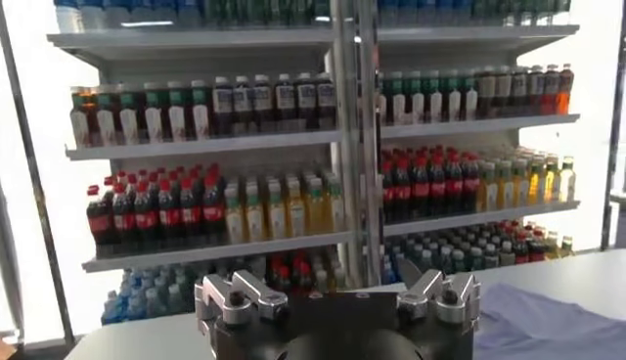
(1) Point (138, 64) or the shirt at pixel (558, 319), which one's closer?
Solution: The shirt at pixel (558, 319).
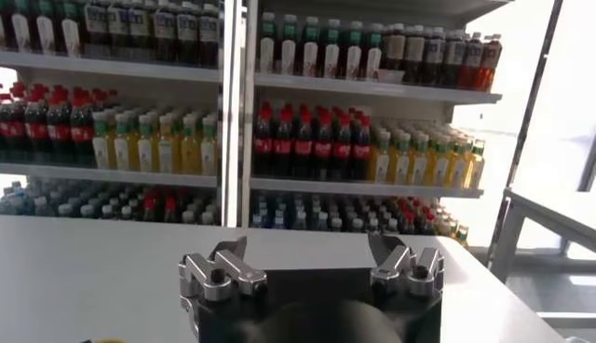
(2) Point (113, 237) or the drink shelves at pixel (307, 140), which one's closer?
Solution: Point (113, 237).
